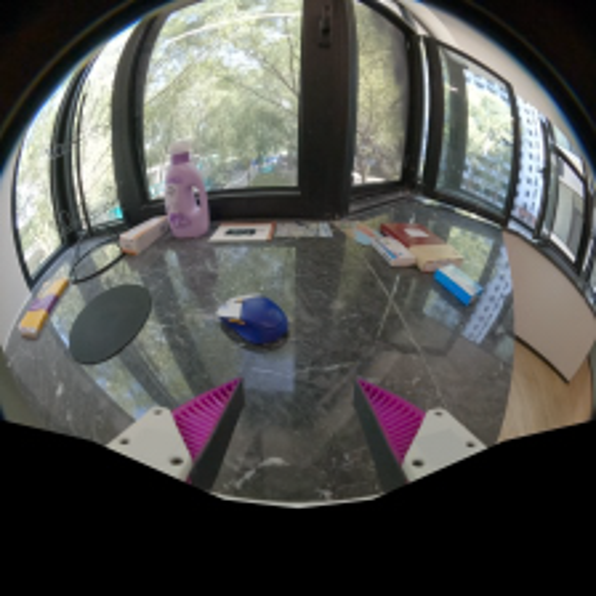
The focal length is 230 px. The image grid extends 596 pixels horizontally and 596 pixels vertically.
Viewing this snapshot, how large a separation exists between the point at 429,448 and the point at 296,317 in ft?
0.963

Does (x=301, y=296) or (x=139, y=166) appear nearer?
(x=301, y=296)

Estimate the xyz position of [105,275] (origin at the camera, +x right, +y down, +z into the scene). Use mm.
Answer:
(-504, -57, 444)

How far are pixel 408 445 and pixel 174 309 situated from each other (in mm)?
384

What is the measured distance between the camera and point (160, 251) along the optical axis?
0.523 m

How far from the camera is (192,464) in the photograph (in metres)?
0.064

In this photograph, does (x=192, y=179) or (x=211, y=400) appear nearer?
(x=211, y=400)

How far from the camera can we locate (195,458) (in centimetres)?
6.7

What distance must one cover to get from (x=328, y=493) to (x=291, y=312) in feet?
0.865

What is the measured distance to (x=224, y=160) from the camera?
59.3 cm

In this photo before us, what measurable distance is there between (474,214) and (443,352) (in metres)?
1.193

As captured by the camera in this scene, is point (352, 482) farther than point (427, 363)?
No

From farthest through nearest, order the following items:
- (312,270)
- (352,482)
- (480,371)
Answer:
(312,270) > (480,371) > (352,482)

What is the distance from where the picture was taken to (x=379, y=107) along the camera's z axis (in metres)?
0.640

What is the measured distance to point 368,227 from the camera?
0.649 m

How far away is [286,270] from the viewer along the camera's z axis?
45.5 centimetres

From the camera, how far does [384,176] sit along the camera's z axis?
0.906m

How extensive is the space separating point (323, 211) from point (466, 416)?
2.029 ft

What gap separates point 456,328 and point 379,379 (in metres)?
0.192

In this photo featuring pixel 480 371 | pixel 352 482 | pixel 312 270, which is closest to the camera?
pixel 352 482

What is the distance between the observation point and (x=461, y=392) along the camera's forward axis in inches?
9.45

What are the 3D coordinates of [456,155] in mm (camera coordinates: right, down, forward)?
(839, -752, 830)

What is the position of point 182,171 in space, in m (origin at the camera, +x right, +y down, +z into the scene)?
(-0.288, -0.311, 0.461)
